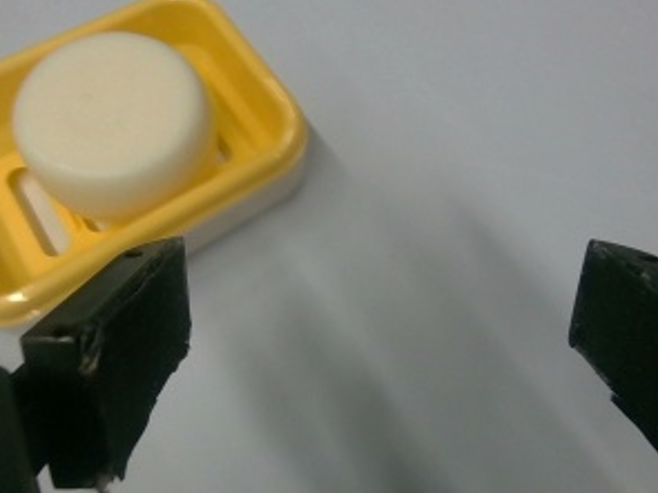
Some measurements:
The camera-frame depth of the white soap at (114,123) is 15.8 cm.
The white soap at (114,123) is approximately 6.2 cm in width.
